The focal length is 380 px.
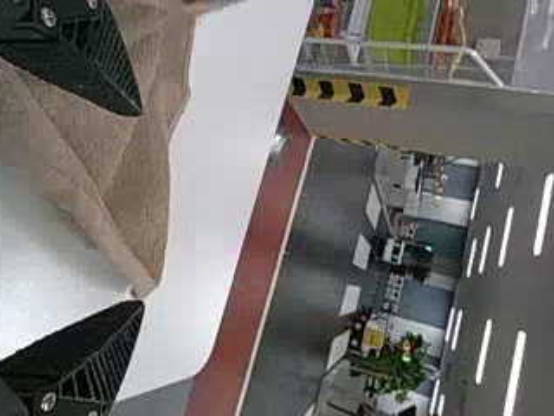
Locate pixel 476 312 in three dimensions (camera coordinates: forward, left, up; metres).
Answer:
(9.105, -4.969, -2.604)

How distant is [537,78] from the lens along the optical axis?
4.895 feet

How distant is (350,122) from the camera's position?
2632 millimetres

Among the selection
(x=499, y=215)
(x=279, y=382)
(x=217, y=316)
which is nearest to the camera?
(x=217, y=316)

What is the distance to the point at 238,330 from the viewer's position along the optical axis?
2.773m

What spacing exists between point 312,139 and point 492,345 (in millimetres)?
6171

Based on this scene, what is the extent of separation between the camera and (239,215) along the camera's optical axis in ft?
1.740

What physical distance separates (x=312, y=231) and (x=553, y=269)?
345.9cm

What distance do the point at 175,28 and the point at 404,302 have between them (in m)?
14.166

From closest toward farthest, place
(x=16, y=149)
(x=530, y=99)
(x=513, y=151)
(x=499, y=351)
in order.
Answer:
(x=16, y=149) → (x=530, y=99) → (x=513, y=151) → (x=499, y=351)

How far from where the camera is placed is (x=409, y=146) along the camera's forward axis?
108.31 inches

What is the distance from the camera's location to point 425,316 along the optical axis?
12.906 metres

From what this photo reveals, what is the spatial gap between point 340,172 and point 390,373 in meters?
5.684

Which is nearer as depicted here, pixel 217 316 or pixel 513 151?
pixel 217 316

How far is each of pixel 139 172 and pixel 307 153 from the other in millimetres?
2952

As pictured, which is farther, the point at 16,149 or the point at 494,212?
the point at 494,212

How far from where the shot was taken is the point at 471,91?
2.000 meters

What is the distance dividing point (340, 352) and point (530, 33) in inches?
260.48

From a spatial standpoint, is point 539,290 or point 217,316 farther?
point 539,290

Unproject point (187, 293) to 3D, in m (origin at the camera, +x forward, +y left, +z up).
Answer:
(0.452, 0.106, -0.102)

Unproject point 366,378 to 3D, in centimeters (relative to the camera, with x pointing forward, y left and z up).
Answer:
(877.1, -210.8, -402.7)

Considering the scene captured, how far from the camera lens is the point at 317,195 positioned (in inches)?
148.33

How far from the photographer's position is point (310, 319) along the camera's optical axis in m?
4.504
